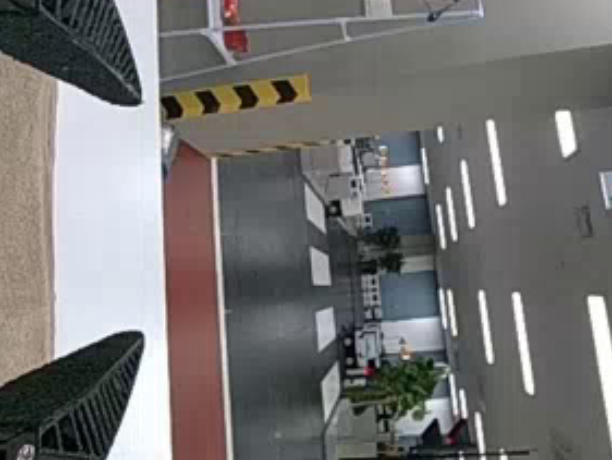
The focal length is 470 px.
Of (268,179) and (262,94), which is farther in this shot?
(268,179)

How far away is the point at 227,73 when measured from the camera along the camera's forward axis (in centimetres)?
224.3

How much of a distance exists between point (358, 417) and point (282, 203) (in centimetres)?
511.6

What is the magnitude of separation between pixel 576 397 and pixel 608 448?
641 mm

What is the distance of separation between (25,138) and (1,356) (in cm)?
16.1

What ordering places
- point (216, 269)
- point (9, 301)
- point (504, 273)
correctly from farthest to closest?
1. point (504, 273)
2. point (216, 269)
3. point (9, 301)

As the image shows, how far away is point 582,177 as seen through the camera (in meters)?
3.691

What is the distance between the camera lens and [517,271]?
592.7cm

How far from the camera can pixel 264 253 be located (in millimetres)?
4448

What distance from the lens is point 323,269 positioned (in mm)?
7758

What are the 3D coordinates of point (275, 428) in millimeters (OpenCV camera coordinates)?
(-265, 1745, 4223)

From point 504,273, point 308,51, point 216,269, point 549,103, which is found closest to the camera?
point 308,51

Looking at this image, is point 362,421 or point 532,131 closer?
point 532,131

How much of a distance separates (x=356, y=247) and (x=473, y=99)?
826.9 centimetres

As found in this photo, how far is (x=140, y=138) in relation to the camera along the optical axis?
0.567 m

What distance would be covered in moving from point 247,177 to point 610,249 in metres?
2.939

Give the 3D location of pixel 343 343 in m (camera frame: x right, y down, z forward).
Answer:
(0.716, 2.165, 9.105)

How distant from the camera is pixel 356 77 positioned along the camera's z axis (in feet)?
7.075

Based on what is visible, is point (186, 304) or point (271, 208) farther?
point (271, 208)

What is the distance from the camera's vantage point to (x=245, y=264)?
3881mm

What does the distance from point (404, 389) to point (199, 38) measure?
758.0 cm

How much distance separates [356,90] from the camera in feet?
7.313

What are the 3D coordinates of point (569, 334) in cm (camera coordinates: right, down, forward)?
(251.0, 99.7, 440.1)
